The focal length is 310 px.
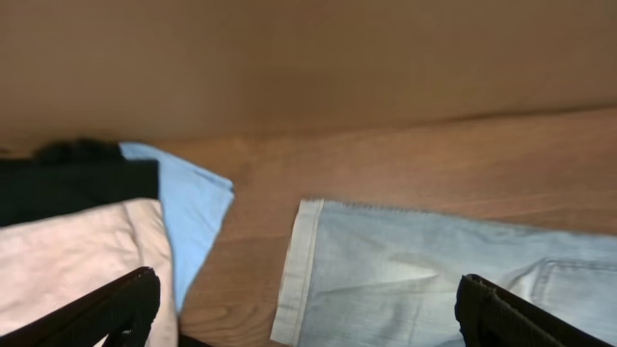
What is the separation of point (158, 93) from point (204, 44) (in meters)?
0.11

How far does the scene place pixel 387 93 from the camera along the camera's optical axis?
0.41 m

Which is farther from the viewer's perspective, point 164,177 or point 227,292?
point 164,177

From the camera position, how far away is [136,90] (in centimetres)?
35.7

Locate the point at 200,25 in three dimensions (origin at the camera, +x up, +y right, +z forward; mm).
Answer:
(130, -96, 272)

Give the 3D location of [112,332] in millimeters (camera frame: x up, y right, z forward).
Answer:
(-39, -48, 76)

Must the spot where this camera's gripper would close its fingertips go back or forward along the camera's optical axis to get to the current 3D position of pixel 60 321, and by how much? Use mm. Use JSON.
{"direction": "back", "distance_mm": 35}

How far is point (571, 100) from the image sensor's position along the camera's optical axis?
483 millimetres

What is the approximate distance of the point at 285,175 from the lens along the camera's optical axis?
1.574 feet

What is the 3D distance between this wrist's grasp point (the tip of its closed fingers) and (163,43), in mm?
282

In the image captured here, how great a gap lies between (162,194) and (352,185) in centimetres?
28.5

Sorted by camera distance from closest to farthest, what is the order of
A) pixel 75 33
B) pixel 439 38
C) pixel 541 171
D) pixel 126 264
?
pixel 75 33 < pixel 439 38 < pixel 126 264 < pixel 541 171

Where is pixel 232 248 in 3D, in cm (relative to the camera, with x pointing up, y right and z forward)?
(-10.5, -10.9, 44.3)

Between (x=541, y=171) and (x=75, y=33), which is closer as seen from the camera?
(x=75, y=33)

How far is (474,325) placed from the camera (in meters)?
0.09

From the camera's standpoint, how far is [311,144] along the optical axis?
0.50 m

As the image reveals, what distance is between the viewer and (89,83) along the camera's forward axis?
1.103ft

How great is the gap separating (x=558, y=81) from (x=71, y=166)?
693 millimetres

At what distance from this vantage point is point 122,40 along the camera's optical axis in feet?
0.92

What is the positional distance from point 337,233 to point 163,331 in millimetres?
253

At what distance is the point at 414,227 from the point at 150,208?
37.7 centimetres

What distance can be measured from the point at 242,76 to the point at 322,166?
0.628ft

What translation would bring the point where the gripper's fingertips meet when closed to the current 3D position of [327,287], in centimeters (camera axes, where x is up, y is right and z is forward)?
(-11.9, 2.5, 32.6)

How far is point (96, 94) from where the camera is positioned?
36.0 cm

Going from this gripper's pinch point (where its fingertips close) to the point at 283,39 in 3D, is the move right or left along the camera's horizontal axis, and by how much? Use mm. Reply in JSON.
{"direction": "left", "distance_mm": 24}

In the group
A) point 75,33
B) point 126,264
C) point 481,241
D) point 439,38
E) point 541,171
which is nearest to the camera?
point 75,33

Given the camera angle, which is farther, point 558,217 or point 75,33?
point 558,217
